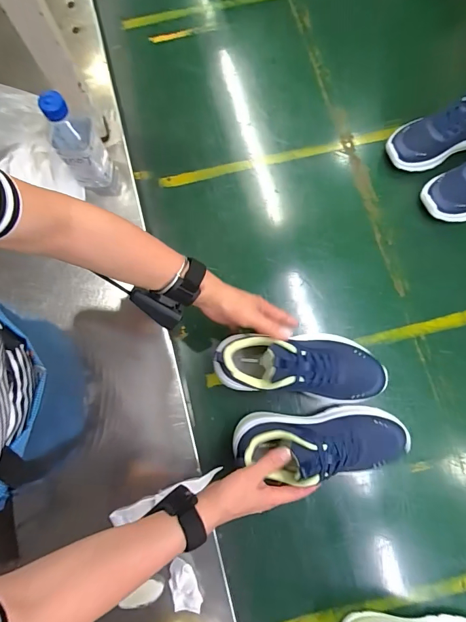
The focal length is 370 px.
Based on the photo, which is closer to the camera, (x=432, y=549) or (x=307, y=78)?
(x=432, y=549)

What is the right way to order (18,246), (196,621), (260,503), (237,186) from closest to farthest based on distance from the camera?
1. (18,246)
2. (260,503)
3. (196,621)
4. (237,186)

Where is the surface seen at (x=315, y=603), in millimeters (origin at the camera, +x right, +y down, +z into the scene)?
(113, 400, 501)

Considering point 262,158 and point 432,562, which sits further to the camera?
point 262,158

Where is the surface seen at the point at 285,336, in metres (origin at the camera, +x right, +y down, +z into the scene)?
(0.066, 0.032, 0.461)

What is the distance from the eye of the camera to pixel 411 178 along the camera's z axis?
636mm

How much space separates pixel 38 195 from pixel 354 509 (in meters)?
0.561

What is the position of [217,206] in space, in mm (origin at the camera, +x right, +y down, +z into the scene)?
(-27, -182, 640)

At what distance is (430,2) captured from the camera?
2.306ft

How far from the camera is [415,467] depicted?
0.534 meters

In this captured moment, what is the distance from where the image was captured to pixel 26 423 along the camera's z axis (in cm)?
46.2

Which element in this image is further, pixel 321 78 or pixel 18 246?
pixel 321 78

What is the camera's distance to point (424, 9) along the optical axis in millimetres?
709

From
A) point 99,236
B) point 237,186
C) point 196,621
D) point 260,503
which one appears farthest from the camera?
point 237,186

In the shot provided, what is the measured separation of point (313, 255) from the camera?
24.01 inches

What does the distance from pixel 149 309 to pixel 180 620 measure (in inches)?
16.64

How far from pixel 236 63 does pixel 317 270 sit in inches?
17.01

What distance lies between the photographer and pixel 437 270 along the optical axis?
0.589 m

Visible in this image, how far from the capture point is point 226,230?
63.4cm

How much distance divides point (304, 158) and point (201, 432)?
493 mm

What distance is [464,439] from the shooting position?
0.537 m

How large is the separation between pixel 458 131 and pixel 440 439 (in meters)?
0.471

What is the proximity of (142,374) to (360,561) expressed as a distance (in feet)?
1.660
